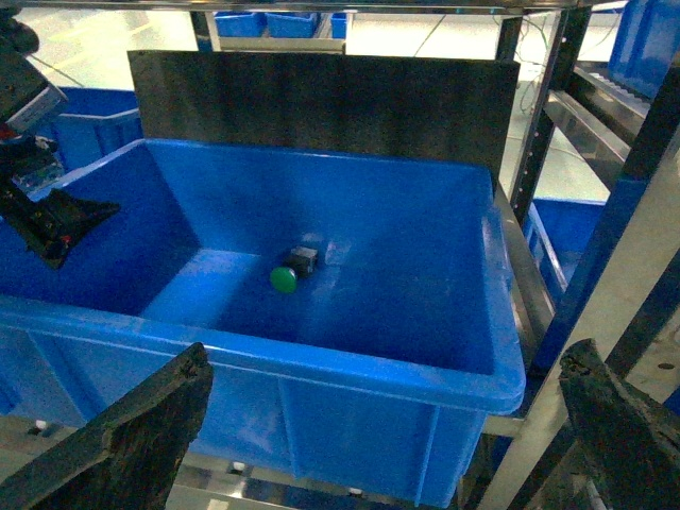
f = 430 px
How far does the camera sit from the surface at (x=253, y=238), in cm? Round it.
62 centimeters or so.
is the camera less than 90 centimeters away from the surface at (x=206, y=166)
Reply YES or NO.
YES.
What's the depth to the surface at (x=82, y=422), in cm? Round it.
The camera is 38 centimeters from the surface at (x=82, y=422).
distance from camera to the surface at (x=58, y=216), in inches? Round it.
About 12 inches from the camera.
